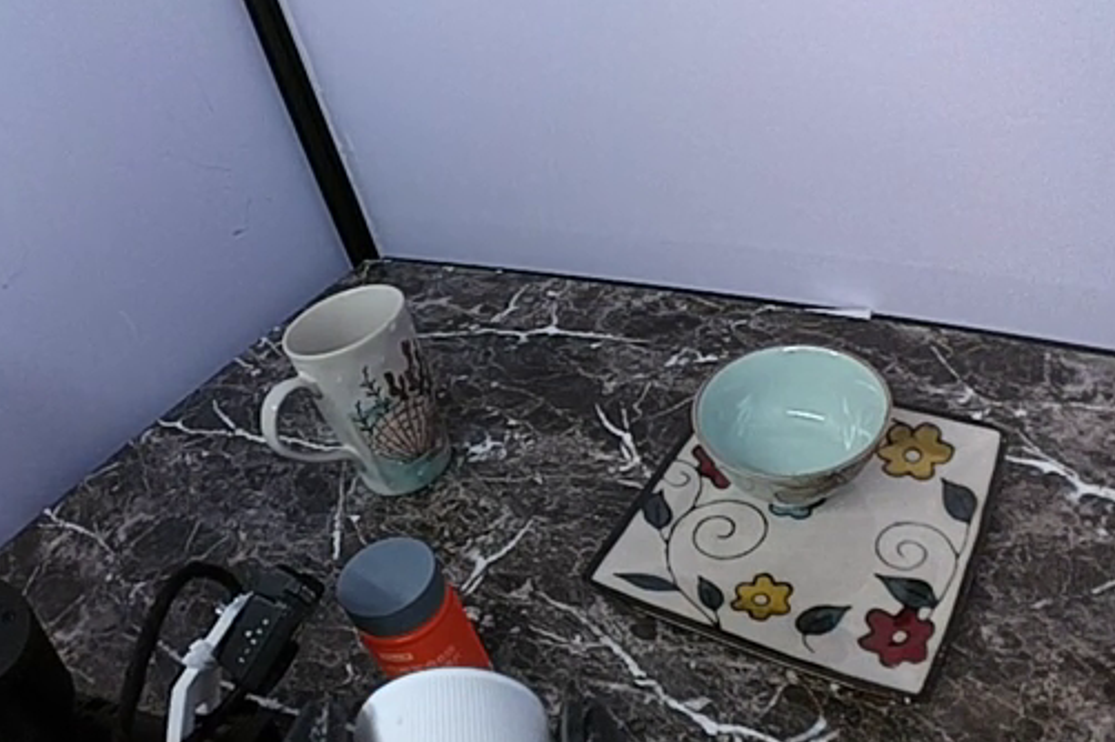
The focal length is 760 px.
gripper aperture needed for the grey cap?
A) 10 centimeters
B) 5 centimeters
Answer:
B
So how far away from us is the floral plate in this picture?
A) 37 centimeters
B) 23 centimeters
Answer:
A
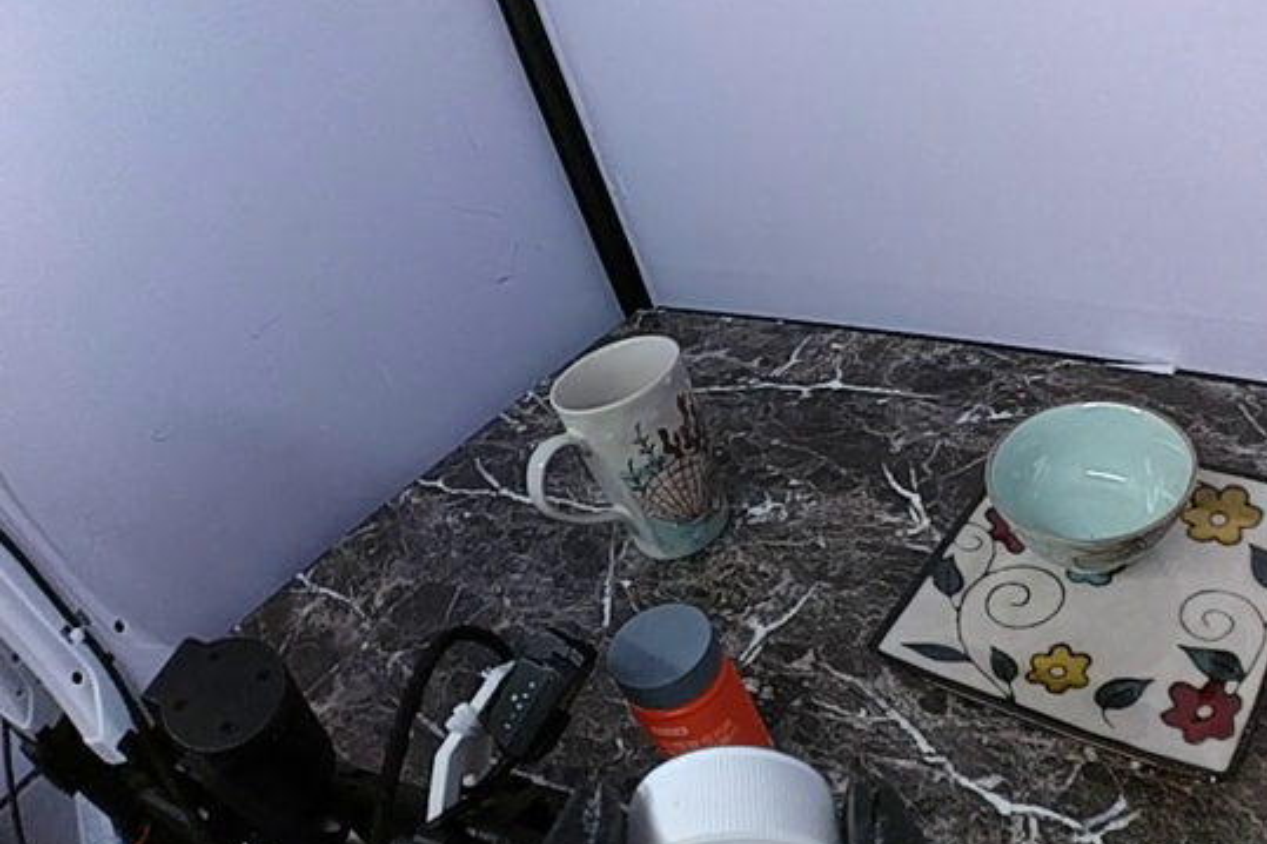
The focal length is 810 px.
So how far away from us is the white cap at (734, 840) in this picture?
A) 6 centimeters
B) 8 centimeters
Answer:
B
